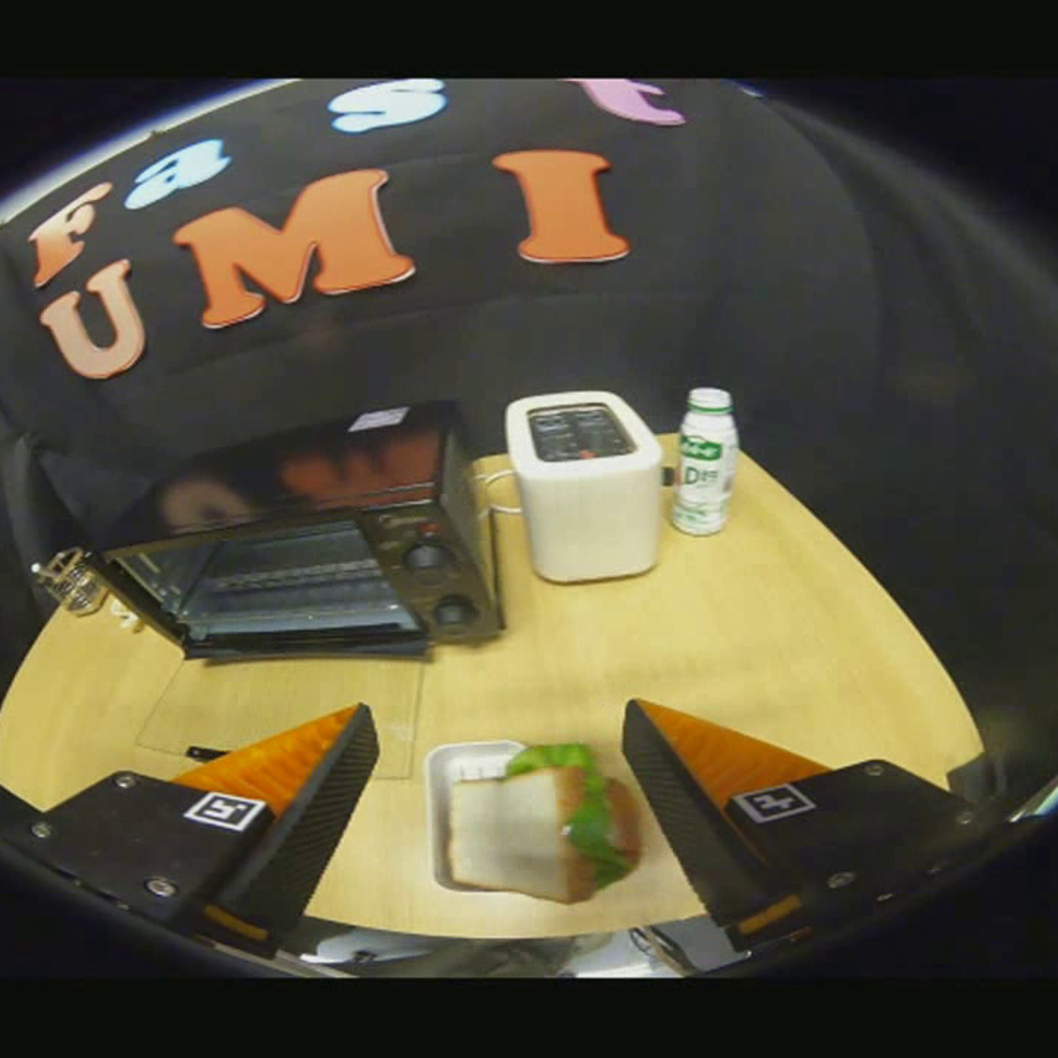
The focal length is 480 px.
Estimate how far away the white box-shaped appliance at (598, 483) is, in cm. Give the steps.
True span ≈ 11.4 cm
Edges: (519, 492), (661, 476)
Apparent span = √((661 − 519)² + (492 − 476)²) = 143 px
Distance from the camera = focal length × true span ÷ apparent span = 480 × 11.4 ÷ 143 = 38.3 cm
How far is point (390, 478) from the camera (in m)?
0.319
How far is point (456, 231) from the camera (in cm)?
50.4
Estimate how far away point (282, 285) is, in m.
0.537
